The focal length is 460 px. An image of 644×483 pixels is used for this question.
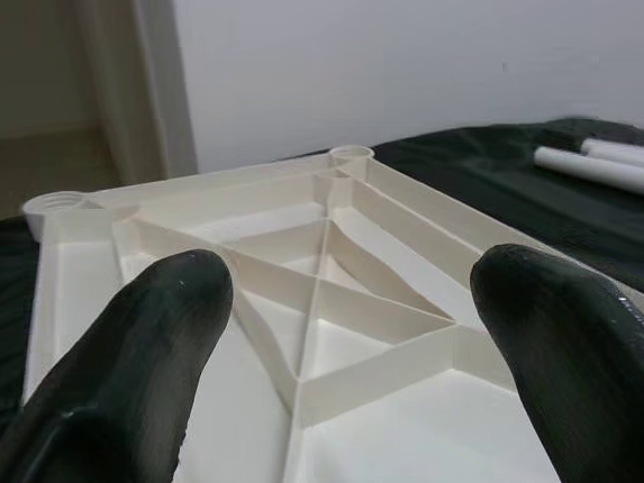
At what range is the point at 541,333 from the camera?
78mm

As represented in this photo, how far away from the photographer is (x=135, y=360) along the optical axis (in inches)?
2.44

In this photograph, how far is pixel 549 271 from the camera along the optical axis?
0.263 feet

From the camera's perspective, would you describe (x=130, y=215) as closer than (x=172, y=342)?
No

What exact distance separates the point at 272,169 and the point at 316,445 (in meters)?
0.330

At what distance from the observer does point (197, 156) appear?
533 mm

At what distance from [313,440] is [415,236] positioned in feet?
0.713

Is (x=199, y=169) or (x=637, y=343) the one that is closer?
(x=637, y=343)

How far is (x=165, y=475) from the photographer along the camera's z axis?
70mm

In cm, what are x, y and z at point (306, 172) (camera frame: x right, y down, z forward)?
(-1.7, -7.5, 50.0)

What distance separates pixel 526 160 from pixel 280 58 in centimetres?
34.4

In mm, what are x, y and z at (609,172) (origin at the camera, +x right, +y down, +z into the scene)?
(323, -78, 519)

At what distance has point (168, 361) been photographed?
6.8 centimetres

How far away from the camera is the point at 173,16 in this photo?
471 millimetres

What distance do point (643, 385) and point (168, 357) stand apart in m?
0.065

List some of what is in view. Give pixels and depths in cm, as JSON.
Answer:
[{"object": "ribs", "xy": [322, 302], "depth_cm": 30.1}]

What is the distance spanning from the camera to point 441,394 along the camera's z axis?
242 mm

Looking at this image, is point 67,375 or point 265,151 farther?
point 265,151
